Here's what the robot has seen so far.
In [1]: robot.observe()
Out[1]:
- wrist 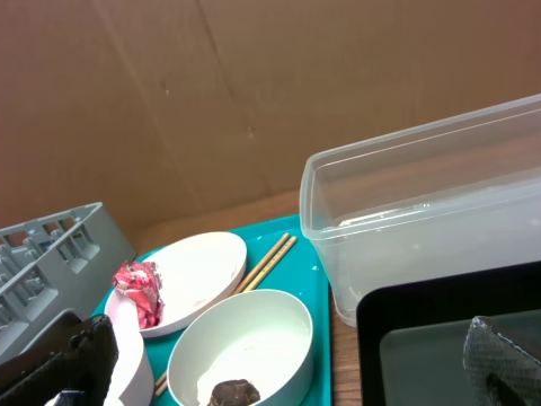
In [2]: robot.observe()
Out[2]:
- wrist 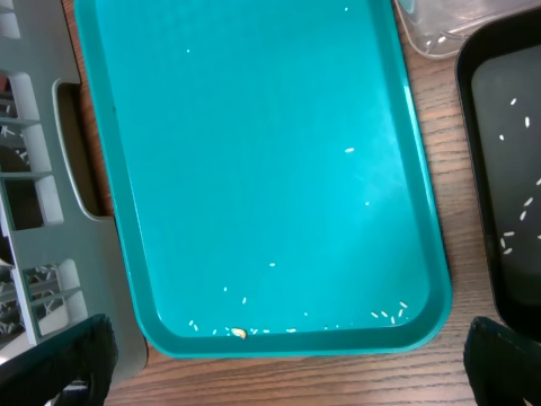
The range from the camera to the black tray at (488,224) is 24.0cm.
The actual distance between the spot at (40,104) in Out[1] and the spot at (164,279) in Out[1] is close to 38.2cm.
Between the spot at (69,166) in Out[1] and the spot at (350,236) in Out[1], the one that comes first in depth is the spot at (350,236) in Out[1].
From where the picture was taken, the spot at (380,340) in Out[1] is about 30.0cm away.
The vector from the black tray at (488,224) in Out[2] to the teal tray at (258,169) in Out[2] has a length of 18.1cm.
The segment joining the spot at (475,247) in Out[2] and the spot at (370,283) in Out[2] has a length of 8.0cm.
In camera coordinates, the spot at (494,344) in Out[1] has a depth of 7.9cm.
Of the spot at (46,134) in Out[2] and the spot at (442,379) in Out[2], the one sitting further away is the spot at (46,134) in Out[2].
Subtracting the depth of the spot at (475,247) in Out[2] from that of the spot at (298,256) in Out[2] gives 6.1cm.
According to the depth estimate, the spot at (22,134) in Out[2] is 35.9cm from the camera.
